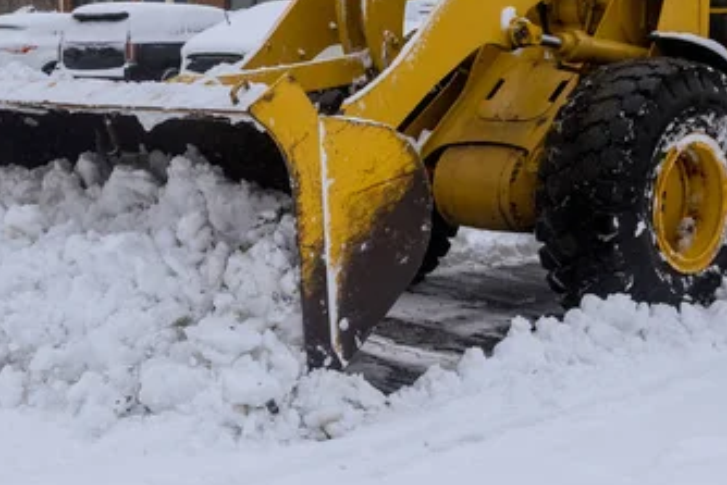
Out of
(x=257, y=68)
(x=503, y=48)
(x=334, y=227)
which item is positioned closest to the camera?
(x=334, y=227)

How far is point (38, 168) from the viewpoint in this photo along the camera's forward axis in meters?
6.03

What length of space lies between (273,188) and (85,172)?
42.2 inches

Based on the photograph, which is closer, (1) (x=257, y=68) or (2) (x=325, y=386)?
(2) (x=325, y=386)

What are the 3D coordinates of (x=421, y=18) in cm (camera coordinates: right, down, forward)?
(25, -99, 559)

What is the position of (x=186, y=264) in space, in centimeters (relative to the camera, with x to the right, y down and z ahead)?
(-71, 9, 509)

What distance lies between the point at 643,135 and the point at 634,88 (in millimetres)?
223

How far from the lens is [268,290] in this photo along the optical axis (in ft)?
15.9

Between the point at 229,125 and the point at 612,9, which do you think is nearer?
the point at 229,125

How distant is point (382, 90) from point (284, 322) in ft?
3.29

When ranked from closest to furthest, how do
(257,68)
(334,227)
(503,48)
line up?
(334,227)
(503,48)
(257,68)

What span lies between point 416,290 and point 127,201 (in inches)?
86.2

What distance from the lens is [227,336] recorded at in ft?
15.4

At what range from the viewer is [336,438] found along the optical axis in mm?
4559

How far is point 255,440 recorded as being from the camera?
4.48m

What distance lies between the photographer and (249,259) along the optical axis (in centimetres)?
497

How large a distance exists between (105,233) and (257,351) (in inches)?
44.4

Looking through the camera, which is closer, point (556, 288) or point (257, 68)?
point (556, 288)

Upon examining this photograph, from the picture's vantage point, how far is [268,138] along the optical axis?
4890 millimetres

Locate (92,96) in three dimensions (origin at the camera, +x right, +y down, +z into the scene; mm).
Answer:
(-1085, -584, 5054)

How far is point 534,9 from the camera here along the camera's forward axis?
6025 millimetres

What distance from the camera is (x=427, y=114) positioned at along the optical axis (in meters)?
6.21

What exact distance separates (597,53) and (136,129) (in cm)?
215
